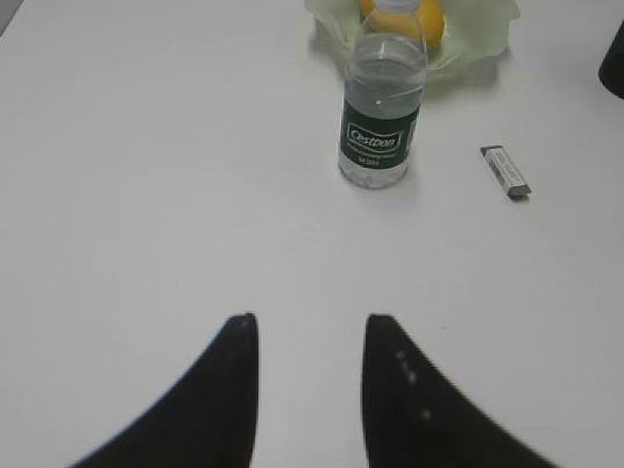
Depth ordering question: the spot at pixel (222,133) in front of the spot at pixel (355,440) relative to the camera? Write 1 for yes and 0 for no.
0

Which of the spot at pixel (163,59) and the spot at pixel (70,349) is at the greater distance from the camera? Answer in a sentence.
Of the pair the spot at pixel (163,59) and the spot at pixel (70,349), the one farther out is the spot at pixel (163,59).

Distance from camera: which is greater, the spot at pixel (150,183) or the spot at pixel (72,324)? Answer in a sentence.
When the spot at pixel (150,183) and the spot at pixel (72,324) are compared by camera distance, the farther is the spot at pixel (150,183).

